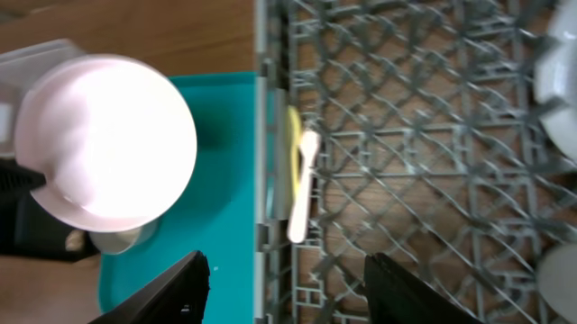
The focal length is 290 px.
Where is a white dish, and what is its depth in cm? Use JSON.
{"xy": [105, 136], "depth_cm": 33.3}
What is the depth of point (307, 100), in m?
0.40
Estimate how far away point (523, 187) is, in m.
0.30
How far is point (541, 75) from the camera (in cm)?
28.3
